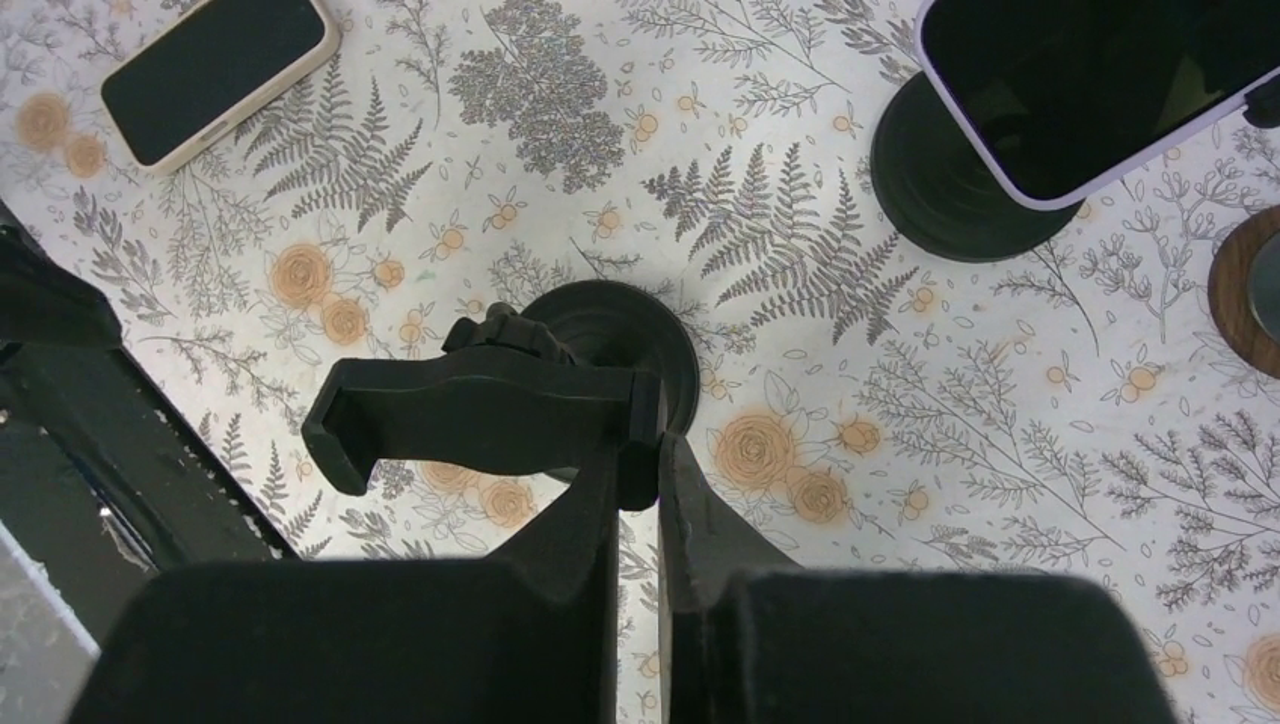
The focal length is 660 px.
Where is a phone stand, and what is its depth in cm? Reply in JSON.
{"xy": [948, 207], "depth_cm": 34.0}
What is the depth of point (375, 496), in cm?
37.9
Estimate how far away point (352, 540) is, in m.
0.379
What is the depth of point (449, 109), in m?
0.390
